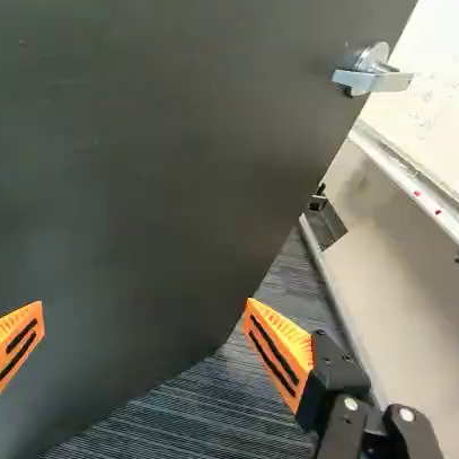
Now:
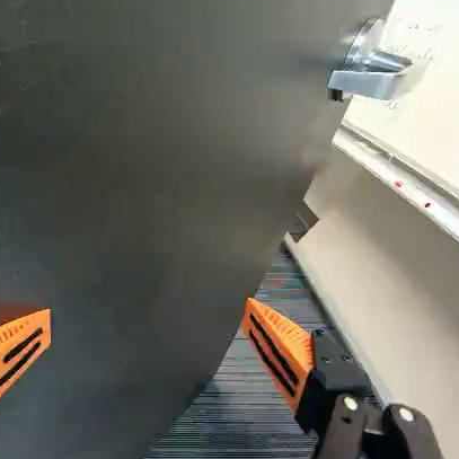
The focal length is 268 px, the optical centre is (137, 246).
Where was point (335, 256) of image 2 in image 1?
[355, 264]
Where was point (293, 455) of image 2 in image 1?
[281, 419]
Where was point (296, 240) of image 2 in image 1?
[322, 249]
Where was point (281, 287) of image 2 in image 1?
[295, 286]
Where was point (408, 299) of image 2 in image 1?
[414, 304]
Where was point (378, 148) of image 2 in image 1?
[407, 162]
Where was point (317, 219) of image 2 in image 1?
[346, 230]
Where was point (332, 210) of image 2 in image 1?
[361, 222]
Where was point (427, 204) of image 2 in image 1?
[438, 211]
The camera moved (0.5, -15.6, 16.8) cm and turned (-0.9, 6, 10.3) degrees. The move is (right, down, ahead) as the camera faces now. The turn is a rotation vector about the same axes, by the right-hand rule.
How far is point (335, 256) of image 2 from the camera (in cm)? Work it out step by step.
In image 1: (355, 264)
Lens distortion: small
Corrected for the turn = (355, 264) rotated by (0.9, -6, -10.3) degrees = (311, 225)
Parallax in y = 225 - 256 = -31 px
Pixels from centre = 225 - 246 = -21 px
Depth = (focal length * move down - pixels from centre * move ahead) / parallax = (268 * (-15.6) - (-21) * 16.8) / (-31) = (-4180.8 - (-352.8)) / (-31) = -3828 / (-31) = 123.5 cm
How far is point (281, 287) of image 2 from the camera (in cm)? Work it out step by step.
In image 1: (295, 286)
Lens distortion: small
Corrected for the turn = (295, 286) rotated by (0.9, -6, -10.3) degrees = (263, 255)
Parallax in y = 255 - 287 = -32 px
Pixels from centre = 255 - 246 = 9 px
Depth = (focal length * move down - pixels from centre * move ahead) / parallax = (268 * (-15.6) - 9 * 16.8) / (-32) = (-4180.8 - 151.2) / (-32) = -4332 / (-32) = 135.4 cm
